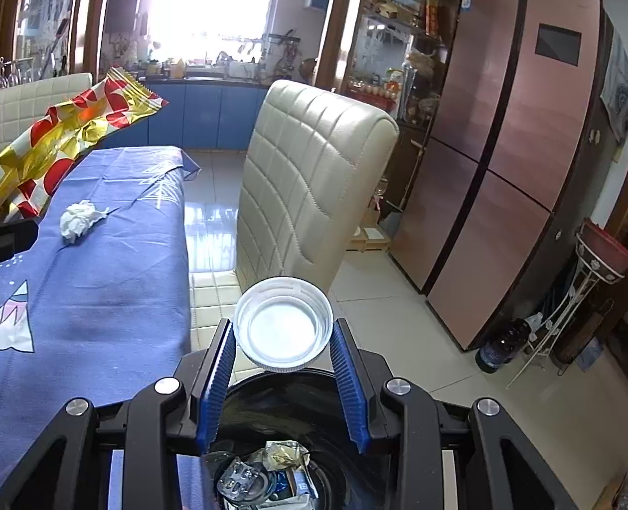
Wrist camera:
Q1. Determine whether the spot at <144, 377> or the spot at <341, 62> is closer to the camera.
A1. The spot at <144, 377>

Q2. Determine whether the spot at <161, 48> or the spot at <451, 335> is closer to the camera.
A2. The spot at <451, 335>

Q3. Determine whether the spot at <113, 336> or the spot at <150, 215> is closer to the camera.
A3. The spot at <113, 336>

